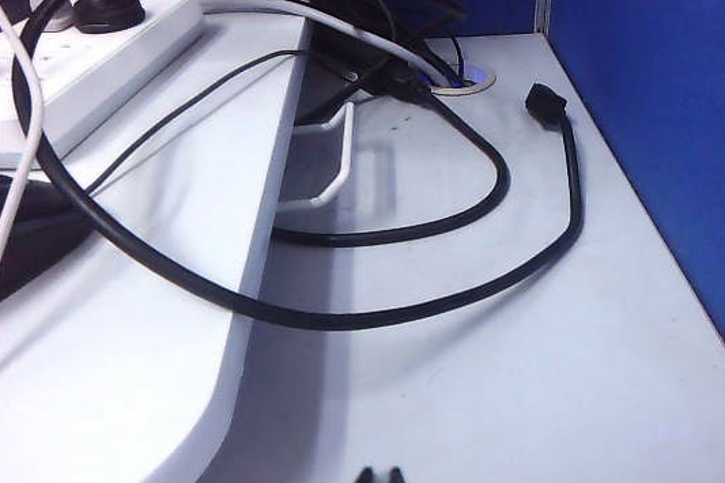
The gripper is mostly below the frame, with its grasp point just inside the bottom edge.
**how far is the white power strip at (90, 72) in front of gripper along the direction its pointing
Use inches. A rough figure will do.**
~9 inches

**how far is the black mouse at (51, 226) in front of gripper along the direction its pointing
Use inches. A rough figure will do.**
~5 inches

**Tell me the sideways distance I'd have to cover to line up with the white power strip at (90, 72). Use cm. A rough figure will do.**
17 centimeters left

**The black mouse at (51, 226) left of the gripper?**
Yes

